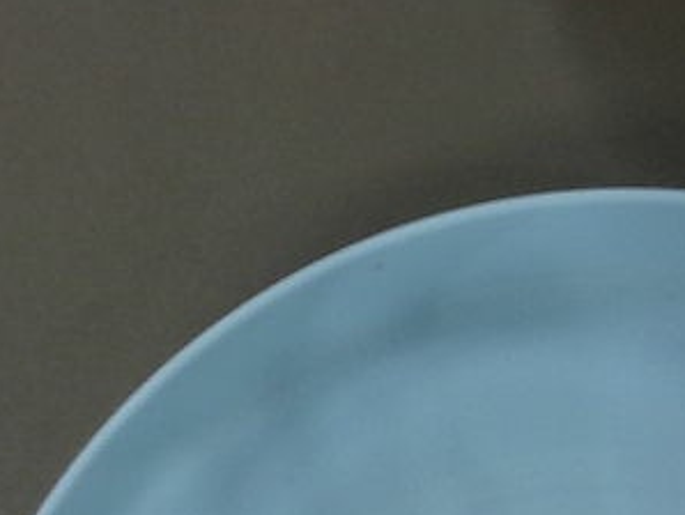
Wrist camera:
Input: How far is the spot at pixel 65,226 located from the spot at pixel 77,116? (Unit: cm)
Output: About 1.7 cm
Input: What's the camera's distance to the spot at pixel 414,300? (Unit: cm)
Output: About 14.7 cm
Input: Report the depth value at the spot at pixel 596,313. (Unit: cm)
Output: About 15.1 cm
